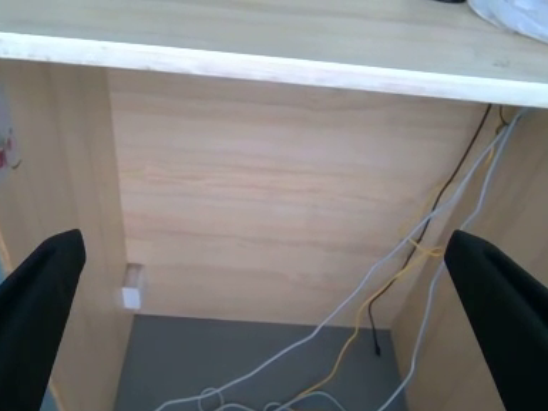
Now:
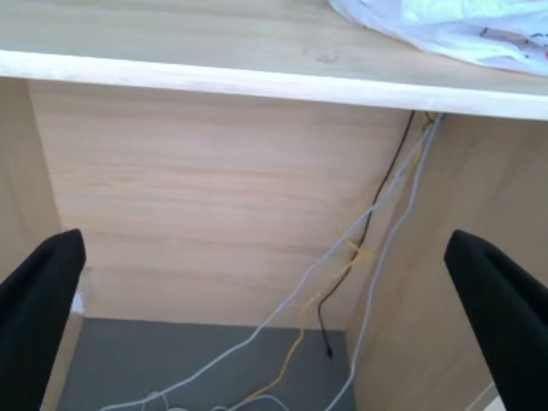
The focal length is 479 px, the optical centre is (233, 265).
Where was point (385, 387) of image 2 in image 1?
[444, 384]
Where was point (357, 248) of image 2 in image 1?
[418, 248]
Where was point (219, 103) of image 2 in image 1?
[296, 103]
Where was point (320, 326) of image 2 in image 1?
[371, 325]
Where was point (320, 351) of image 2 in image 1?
[369, 350]
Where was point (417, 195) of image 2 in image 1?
[485, 196]
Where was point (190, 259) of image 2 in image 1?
[247, 257]
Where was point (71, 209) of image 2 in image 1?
[137, 207]
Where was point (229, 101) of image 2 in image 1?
[306, 102]
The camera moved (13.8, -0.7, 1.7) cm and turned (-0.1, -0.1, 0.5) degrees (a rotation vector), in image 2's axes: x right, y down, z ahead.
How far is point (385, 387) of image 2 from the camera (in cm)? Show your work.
Same point in image 1: (444, 384)
Lens distortion: small
With the camera's turn undone = (444, 384) rotated by (0.1, 0.1, -0.5) degrees = (446, 381)
Shift in x = 446 - 385 = 61 px
Pixels from centre = 446 - 233 = 213 px
Depth = (focal length * move right - pixels from centre * move ahead) / shift = (479 * 13.8 - 213 * 1.7) / 61 = (6610.2 - 362.1) / 61 = 6248.1 / 61 = 102.4 cm
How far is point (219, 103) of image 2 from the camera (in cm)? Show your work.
Same point in image 1: (296, 103)
Lens distortion: small
With the camera's turn undone = (296, 103) rotated by (0.1, 0.1, -0.5) degrees = (295, 101)
Shift in x = 295 - 219 = 76 px
Pixels from centre = 295 - 233 = 62 px
Depth = (focal length * move right - pixels from centre * move ahead) / shift = (479 * 13.8 - 62 * 1.7) / 76 = (6610.2 - 105.4) / 76 = 6504.8 / 76 = 85.6 cm
